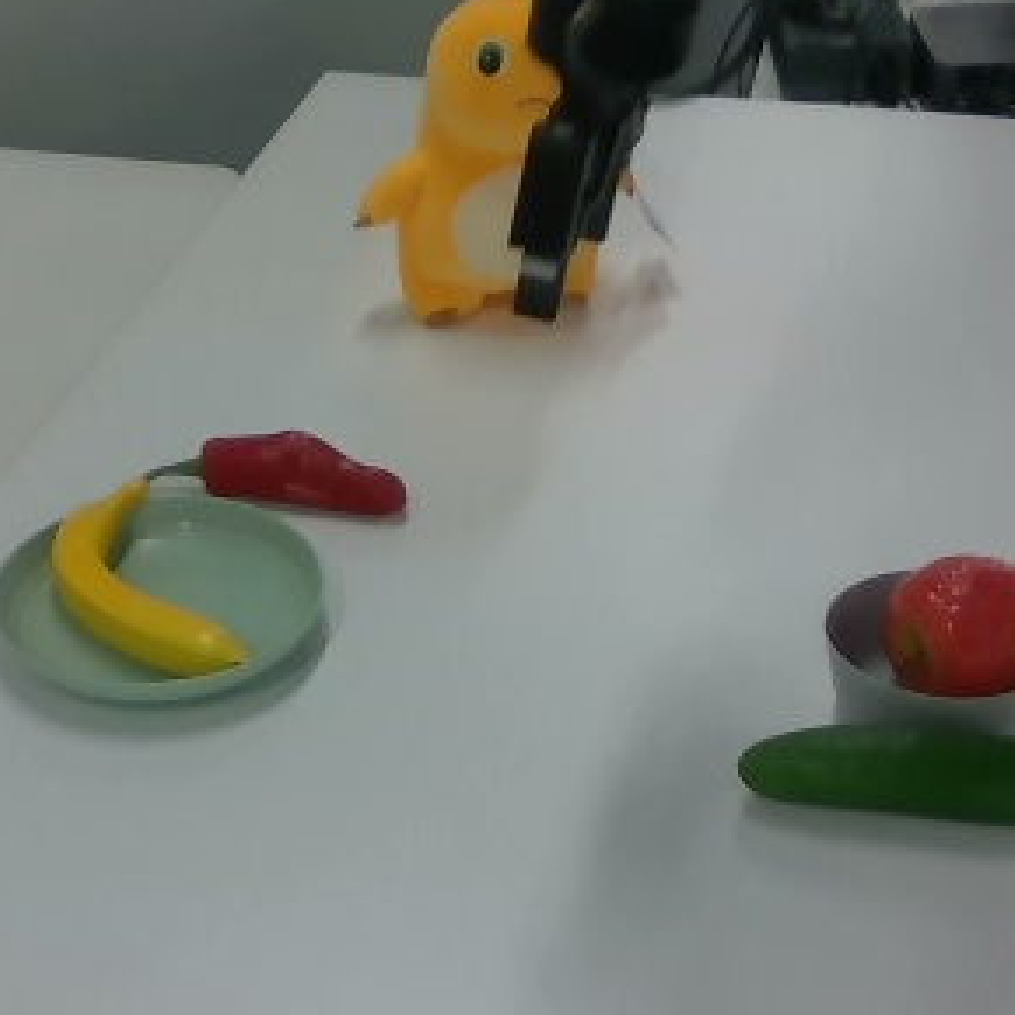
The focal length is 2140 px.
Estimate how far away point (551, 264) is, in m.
1.006
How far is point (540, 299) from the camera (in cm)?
101.9
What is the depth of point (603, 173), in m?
0.995
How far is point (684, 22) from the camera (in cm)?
96.0
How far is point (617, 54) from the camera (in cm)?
95.7
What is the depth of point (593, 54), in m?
0.960
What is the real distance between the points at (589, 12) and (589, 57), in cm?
2.0
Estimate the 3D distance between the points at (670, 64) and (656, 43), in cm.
1.7
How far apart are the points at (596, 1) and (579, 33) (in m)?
0.015
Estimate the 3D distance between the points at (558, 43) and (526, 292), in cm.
11.7
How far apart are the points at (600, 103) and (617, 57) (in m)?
0.024
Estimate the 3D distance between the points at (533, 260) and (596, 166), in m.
0.052
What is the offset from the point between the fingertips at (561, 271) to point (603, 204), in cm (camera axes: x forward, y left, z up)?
1.8, -2.4, 3.7
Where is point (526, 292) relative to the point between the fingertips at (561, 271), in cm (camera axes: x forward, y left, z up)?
-5.0, 2.5, -1.9
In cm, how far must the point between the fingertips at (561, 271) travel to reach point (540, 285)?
6.0
